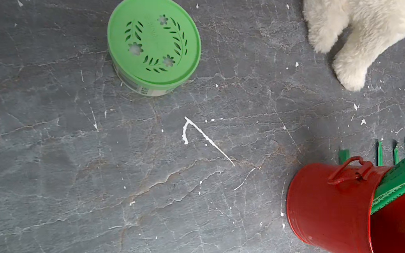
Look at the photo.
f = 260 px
depth of the surface at column 365, row 221
7.1 in
How far does the camera sit from the jar @ column 154, row 43?
8.3 in
Please tell me the depth of the surface at column 231, row 144 as seen from the camera.
10.8 in
